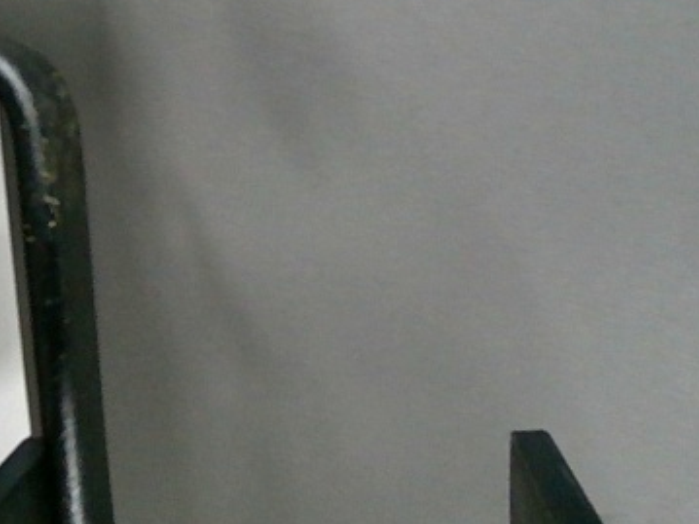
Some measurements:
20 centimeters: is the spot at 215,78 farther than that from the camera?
yes
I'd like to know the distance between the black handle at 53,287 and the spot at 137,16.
17.7 centimeters
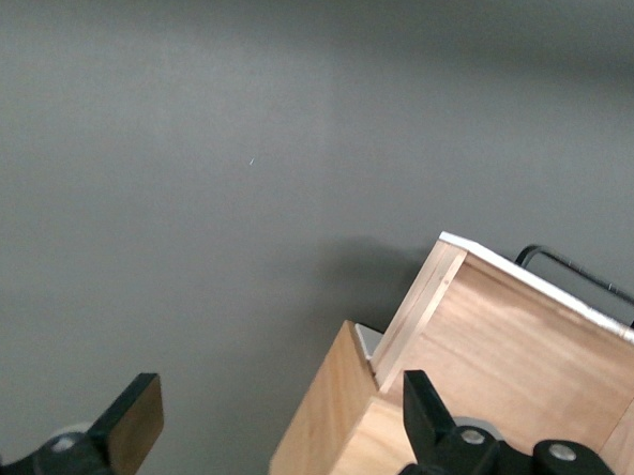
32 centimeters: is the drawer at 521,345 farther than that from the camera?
yes
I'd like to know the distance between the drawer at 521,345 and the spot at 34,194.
63.9 centimeters
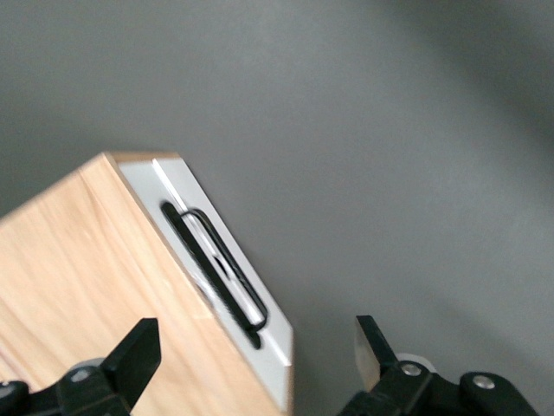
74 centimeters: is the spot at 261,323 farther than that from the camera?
no
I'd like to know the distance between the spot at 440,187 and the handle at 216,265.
35.4 centimeters
